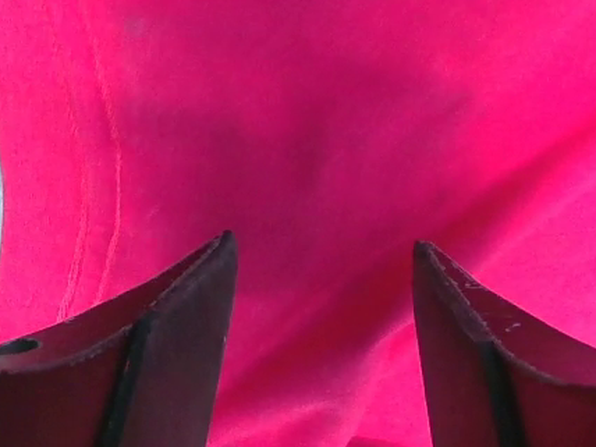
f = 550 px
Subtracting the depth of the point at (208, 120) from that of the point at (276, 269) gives 29 mm.
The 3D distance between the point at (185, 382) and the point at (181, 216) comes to 57 mm.
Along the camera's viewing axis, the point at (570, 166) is 167 mm out.
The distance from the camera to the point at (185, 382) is 109 mm.
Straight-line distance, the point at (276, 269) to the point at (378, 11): 81 mm.
